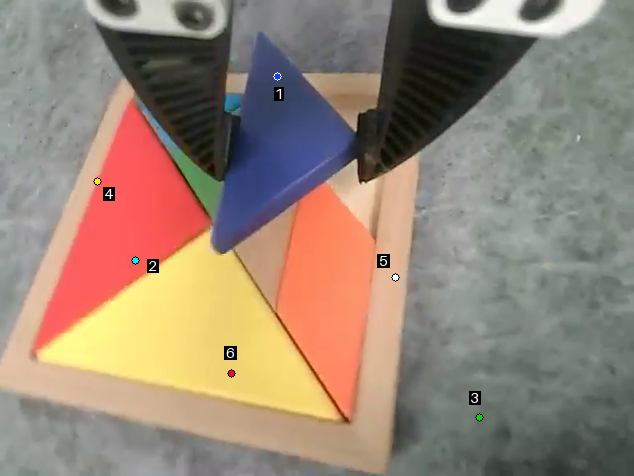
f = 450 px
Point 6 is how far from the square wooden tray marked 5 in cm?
Roughly 5.4 cm
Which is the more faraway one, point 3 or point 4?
Point 4
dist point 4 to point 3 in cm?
Roughly 14.7 cm
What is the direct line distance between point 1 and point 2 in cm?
Roughly 7.5 cm
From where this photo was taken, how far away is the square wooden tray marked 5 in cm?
Roughly 12.7 cm
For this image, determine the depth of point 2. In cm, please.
Roughly 14.8 cm
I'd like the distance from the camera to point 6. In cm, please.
Roughly 12.7 cm
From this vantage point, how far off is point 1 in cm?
Roughly 13.0 cm
